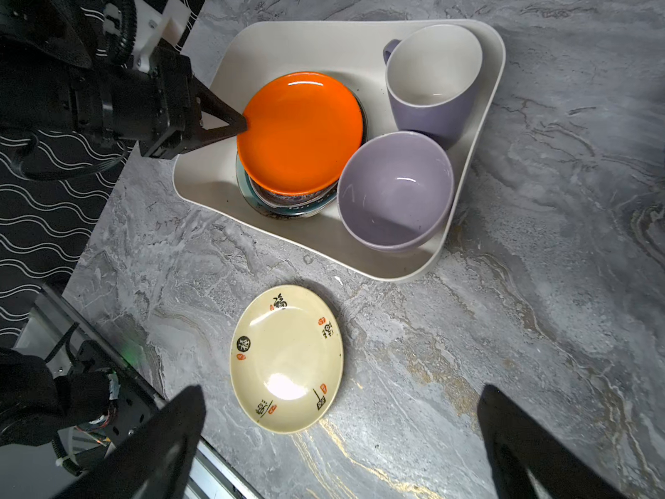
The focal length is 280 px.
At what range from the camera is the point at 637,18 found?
0.274 meters

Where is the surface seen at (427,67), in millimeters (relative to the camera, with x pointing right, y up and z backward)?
(103, 184, -293)

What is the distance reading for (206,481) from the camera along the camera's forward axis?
35.3 centimetres

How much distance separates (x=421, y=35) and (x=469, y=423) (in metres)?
0.355

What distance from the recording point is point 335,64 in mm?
405

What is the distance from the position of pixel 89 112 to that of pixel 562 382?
18.06 inches

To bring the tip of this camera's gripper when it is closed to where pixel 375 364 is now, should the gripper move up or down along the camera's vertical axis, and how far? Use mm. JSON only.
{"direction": "down", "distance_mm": 69}

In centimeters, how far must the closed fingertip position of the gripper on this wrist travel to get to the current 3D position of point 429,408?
22.7

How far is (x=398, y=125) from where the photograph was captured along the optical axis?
11.71 inches

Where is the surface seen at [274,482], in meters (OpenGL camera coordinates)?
(-0.064, -0.244, -0.321)

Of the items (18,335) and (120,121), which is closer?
(120,121)

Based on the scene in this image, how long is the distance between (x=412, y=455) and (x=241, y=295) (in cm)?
27.0

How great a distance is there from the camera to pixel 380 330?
0.311 metres

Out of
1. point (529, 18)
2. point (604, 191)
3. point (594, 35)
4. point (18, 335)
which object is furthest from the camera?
point (18, 335)

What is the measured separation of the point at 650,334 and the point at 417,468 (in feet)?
0.748

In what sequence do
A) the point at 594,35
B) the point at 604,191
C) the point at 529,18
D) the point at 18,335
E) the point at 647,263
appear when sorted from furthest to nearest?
the point at 18,335
the point at 529,18
the point at 594,35
the point at 604,191
the point at 647,263

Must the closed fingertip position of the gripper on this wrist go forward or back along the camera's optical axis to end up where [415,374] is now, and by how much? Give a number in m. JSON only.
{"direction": "forward", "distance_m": 0.192}

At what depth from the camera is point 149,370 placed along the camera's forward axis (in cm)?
42.8

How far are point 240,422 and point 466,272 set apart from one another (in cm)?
31.6

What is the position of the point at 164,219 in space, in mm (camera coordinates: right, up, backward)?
(-289, 49, -489)

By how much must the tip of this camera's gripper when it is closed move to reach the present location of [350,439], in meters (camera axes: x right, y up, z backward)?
(0.018, -0.140, -0.204)

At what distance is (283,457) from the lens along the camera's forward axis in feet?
1.062

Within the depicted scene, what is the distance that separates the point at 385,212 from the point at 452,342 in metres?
0.146

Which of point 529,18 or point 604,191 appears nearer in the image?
point 604,191

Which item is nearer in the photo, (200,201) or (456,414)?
(456,414)

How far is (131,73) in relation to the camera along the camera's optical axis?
0.254 metres

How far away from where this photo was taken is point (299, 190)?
1.163 ft
